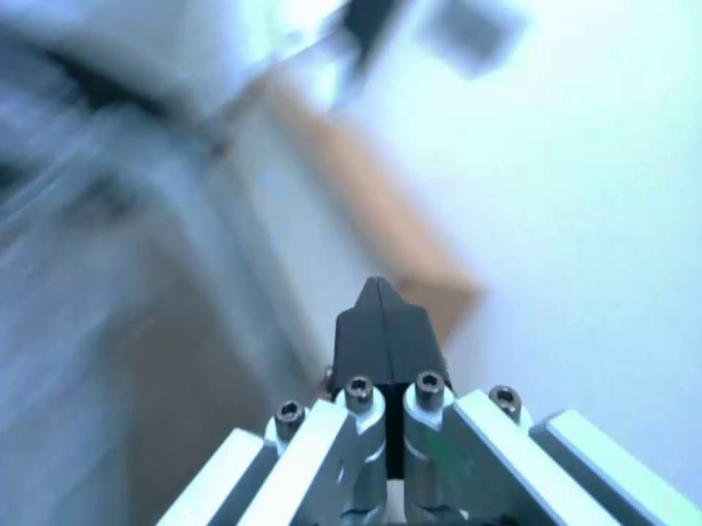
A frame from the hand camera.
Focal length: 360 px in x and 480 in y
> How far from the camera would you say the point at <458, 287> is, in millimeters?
approx. 611mm
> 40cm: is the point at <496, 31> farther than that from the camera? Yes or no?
yes
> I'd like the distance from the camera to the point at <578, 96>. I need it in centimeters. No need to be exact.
approx. 61cm
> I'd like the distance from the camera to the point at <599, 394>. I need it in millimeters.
approx. 566mm
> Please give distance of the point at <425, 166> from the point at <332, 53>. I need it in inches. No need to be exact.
approx. 12in
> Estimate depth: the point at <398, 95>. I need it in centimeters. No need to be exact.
approx. 81cm
